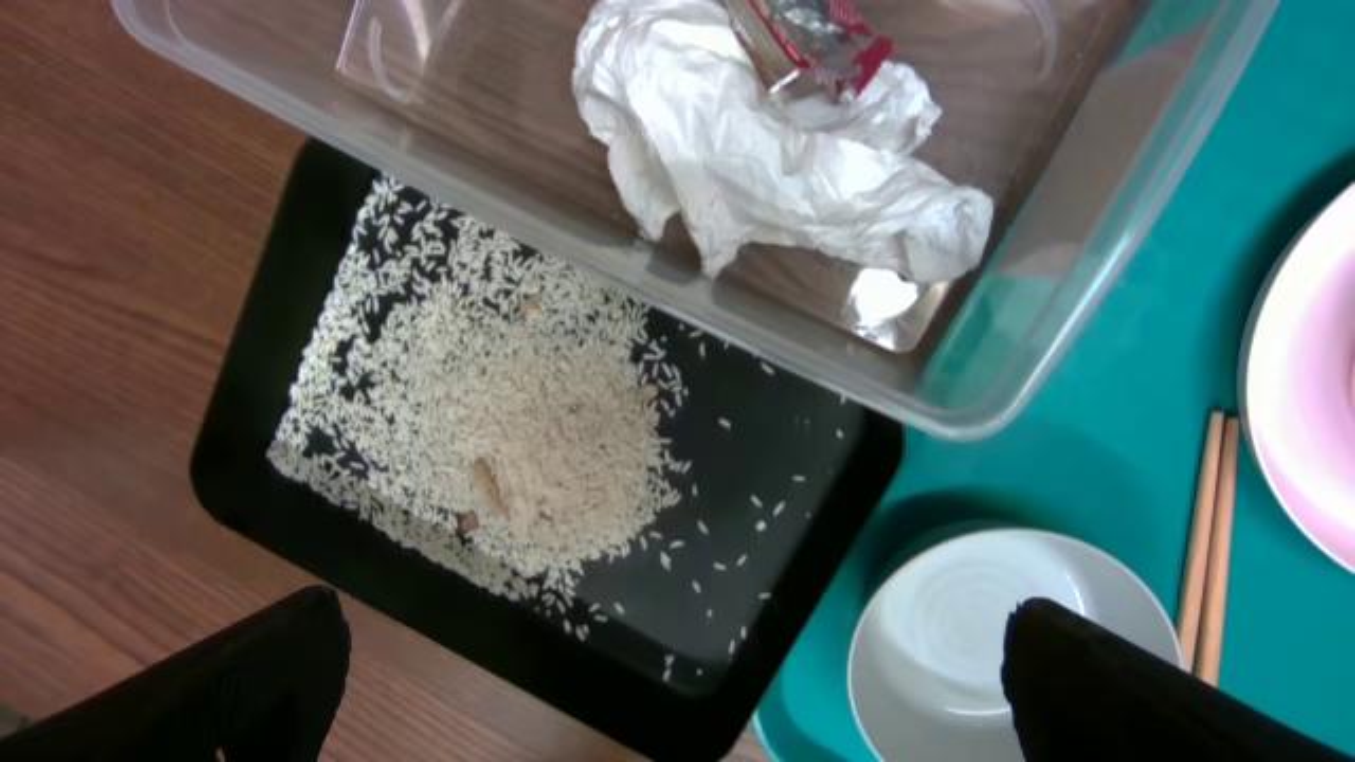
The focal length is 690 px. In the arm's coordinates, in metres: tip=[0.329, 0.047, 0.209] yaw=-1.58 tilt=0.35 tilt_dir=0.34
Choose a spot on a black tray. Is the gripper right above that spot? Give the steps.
Black tray: pixel (674, 718)
Where the gripper would land: (738, 400)
Gap right in the image ≈ -0.026 m
Gap up in the image ≈ -0.150 m
Image right, in the arm's axes = (cos(yaw), sin(yaw)) = (cos(-1.58), sin(-1.58)) = (-0.009, -1.000)
Image up, in the arm's axes = (-sin(yaw), cos(yaw)) = (1.000, -0.009)
Move = gap right × image right + gap up × image up = -0.026 × (-0.009, -1.000) + (-0.150) × (1.000, -0.009) = (-0.150, 0.027) m
New position = tip + move = (0.329, 0.047) + (-0.150, 0.027) = (0.179, 0.074) m
Distance to move = √((-0.150)² + 0.027²) = 0.152 m
Lined up (within 0.02 m)? 0.152 ≥ 0.02, so no
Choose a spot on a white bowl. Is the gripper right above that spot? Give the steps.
White bowl: pixel (924, 669)
Where the gripper would land: (738, 400)
Gap right in the image ≈ 0.085 m
Gap up in the image ≈ -0.115 m
Image right, in the arm's axes = (cos(yaw), sin(yaw)) = (cos(-1.58), sin(-1.58)) = (-0.009, -1.000)
Image up, in the arm's axes = (-sin(yaw), cos(yaw)) = (1.000, -0.009)
Move = gap right × image right + gap up × image up = 0.085 × (-0.009, -1.000) + (-0.115) × (1.000, -0.009) = (-0.116, -0.084) m
New position = tip + move = (0.329, 0.047) + (-0.116, -0.084) = (0.213, -0.037) m
Distance to move = √((-0.116)² + (-0.084)²) = 0.143 m
Lined up (within 0.02 m)? 0.143 ≥ 0.02, so no
